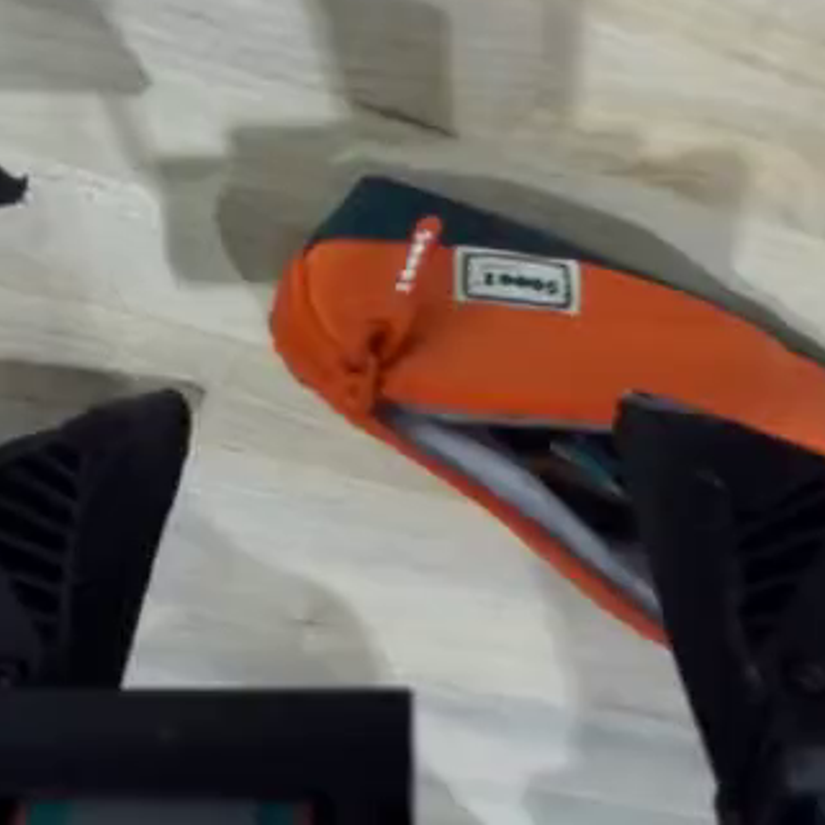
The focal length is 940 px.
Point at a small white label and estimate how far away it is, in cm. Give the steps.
Position in the image: (520, 281)
Endpoints: (456, 272), (578, 287)
Span in the image = sqrt((578 - 456)**2 + (287 - 272)**2) = 123 px
Physical span ~ 3.7 cm
Distance = focal length * physical span / span in the image = 940 * 3.7 / 123 = 28.3 cm
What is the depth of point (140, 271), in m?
0.32
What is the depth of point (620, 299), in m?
0.28
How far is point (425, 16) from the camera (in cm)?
28.6
